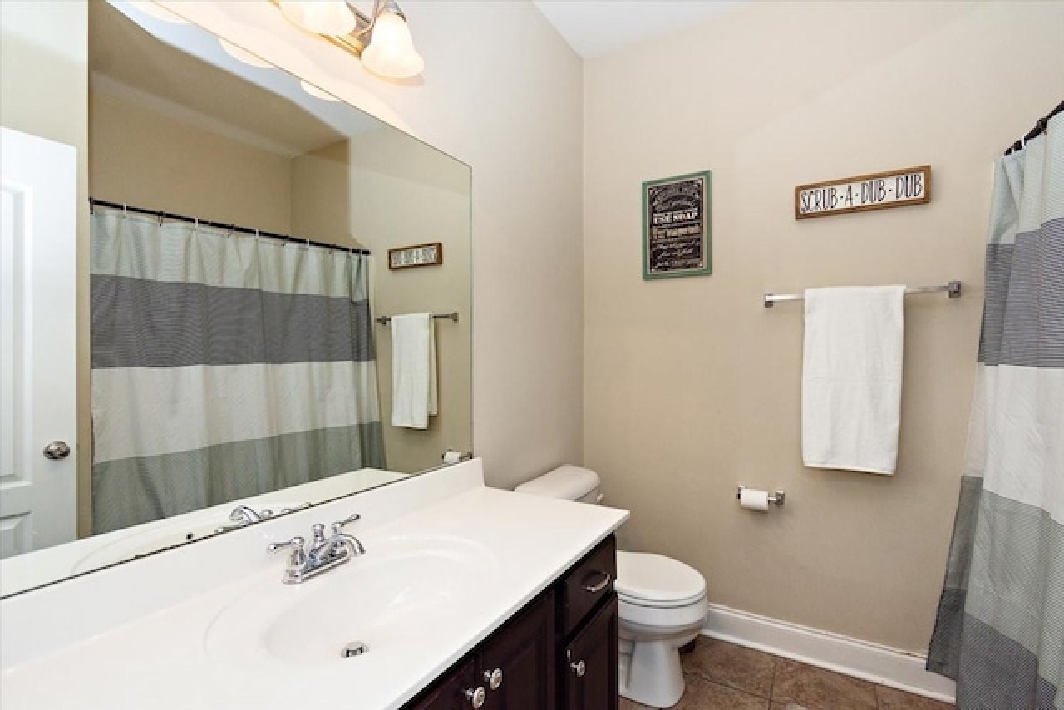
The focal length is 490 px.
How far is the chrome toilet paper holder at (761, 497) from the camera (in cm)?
196.2
